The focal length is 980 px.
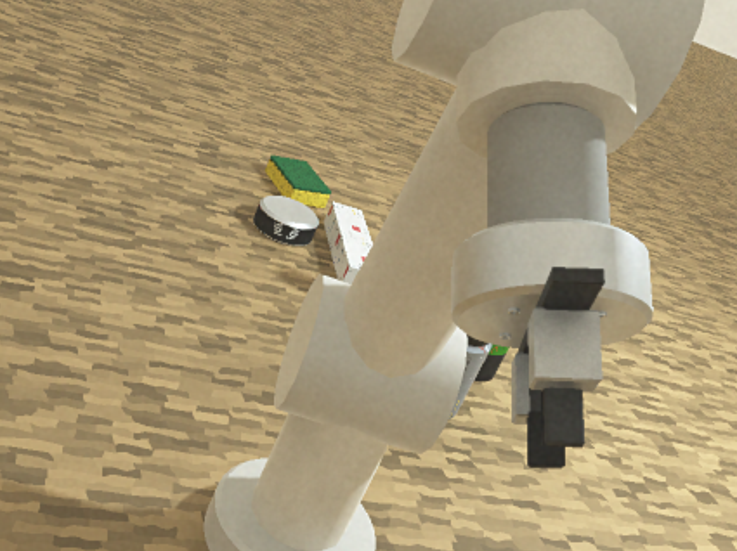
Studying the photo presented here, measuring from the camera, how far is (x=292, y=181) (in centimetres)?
143.0

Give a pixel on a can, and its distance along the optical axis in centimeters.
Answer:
(285, 220), 129.0 centimeters

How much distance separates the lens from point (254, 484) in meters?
0.82

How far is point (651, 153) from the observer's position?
9.003 feet

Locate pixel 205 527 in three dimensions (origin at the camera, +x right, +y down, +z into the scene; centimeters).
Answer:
(-12.9, 19.9, 79.4)

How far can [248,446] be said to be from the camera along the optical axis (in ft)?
3.00

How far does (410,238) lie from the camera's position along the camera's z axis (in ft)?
2.05

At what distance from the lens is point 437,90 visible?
239.5cm

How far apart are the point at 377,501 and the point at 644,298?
0.58 metres

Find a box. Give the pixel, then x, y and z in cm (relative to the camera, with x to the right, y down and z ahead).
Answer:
(347, 239), at (-2.8, -4.8, 131.1)

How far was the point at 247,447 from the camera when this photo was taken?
0.91m

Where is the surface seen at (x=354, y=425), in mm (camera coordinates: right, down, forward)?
(-10, 108, 716)

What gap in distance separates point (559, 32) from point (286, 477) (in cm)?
45.3

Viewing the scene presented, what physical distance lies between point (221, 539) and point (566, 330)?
48.0 cm

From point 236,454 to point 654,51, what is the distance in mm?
594

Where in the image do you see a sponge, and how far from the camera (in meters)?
(297, 181), 1.438 meters

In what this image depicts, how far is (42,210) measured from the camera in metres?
1.14
